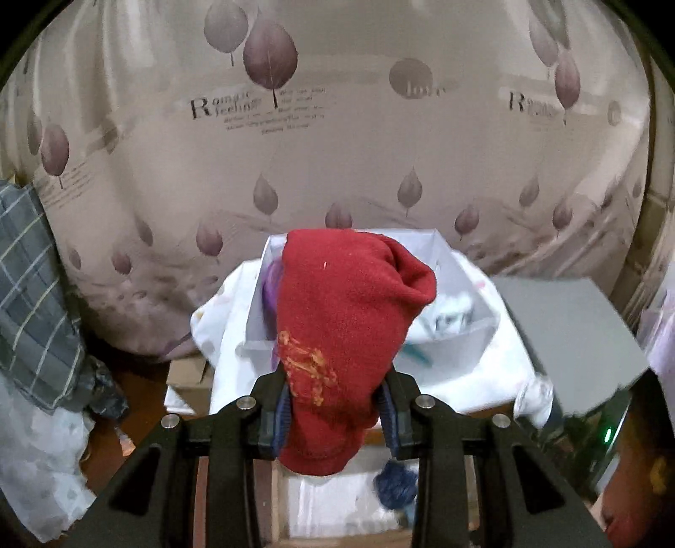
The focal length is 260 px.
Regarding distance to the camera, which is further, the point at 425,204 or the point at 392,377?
the point at 425,204

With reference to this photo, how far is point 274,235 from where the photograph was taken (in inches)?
21.67

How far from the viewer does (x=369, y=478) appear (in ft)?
1.275

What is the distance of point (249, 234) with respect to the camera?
1.761ft

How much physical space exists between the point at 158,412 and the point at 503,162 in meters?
1.235

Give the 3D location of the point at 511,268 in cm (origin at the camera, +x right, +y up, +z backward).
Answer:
(44.7, 4.4, -55.5)

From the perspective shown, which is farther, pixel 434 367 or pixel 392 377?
pixel 434 367

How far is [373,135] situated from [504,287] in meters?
0.447

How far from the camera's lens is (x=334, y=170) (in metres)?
0.451

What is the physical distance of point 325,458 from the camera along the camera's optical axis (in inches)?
3.81

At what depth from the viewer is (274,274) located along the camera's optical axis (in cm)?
33.6

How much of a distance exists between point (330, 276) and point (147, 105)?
0.519 m

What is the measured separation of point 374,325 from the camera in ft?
0.296

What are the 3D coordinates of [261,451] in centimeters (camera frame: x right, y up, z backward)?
(-2.2, -4.8, -6.3)

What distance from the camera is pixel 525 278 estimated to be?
57.0 cm

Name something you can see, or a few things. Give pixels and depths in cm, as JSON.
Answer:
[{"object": "red knitted garment", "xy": [344, 329], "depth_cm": 9.0}, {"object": "open wooden drawer", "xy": [278, 506], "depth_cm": 30.0}]

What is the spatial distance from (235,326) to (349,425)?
0.347 m
